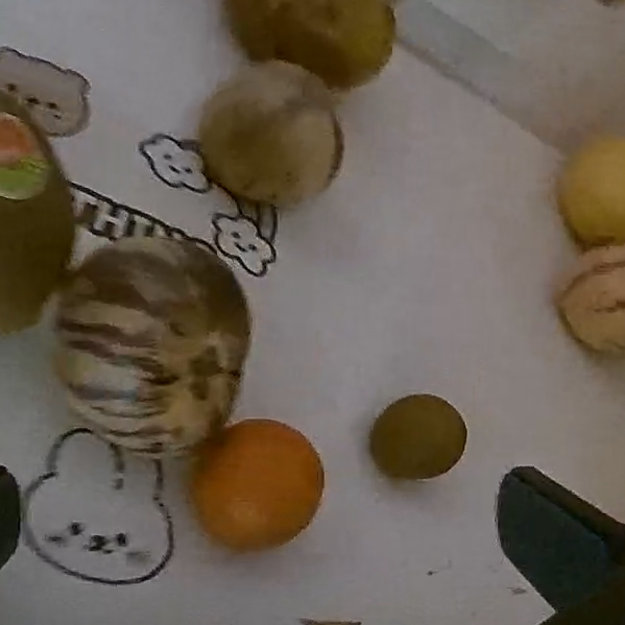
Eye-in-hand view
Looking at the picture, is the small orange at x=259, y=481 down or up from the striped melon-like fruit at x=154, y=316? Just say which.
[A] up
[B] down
B
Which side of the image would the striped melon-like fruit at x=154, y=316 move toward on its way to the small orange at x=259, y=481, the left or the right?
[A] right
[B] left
A
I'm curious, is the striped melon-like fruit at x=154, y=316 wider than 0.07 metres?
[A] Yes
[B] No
B
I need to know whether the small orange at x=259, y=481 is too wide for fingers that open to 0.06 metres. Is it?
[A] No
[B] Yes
A
